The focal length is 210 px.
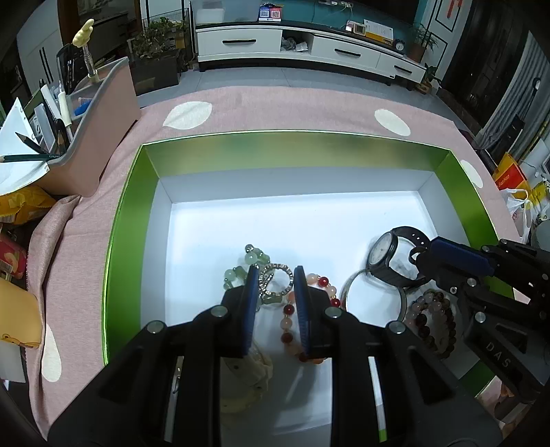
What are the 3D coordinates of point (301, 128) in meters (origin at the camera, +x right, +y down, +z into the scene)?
(0.034, -0.113, 0.249)

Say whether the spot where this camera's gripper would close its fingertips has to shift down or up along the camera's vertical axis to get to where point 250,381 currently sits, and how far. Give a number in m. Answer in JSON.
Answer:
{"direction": "down", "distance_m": 0.050}

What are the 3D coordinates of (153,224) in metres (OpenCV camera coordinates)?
(-0.086, 0.005, 0.133)

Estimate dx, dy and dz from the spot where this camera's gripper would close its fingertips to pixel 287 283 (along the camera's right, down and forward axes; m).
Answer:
(0.010, 0.014, 0.021)

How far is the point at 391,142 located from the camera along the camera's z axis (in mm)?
143

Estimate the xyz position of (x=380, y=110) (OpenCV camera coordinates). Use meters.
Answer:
(0.185, -0.189, 0.304)

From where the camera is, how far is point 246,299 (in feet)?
0.294

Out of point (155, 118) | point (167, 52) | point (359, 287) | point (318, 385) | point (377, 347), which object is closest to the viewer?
point (377, 347)

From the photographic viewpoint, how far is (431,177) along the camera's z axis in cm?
18.5

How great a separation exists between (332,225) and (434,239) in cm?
9.0

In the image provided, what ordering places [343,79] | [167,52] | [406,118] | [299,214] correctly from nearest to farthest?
[299,214]
[406,118]
[167,52]
[343,79]

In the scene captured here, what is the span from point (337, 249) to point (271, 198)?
0.072m

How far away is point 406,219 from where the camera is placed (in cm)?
19.1

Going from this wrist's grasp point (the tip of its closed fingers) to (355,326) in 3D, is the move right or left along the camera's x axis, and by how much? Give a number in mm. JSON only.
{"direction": "right", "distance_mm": 31}

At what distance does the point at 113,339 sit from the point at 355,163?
0.651ft

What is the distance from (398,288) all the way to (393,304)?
0.015 m

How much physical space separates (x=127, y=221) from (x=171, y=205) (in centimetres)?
7.6

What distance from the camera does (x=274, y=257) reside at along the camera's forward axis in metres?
0.161

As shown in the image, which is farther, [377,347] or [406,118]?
[406,118]

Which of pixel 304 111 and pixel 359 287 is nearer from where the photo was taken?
pixel 359 287

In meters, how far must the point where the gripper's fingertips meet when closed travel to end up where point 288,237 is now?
0.046

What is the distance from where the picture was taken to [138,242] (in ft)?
0.357

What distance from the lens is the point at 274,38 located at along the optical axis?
3.618 ft

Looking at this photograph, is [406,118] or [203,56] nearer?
[406,118]

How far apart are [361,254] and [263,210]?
9.2 centimetres

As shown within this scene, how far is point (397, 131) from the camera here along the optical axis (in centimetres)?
27.9

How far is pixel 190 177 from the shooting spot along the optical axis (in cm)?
15.0
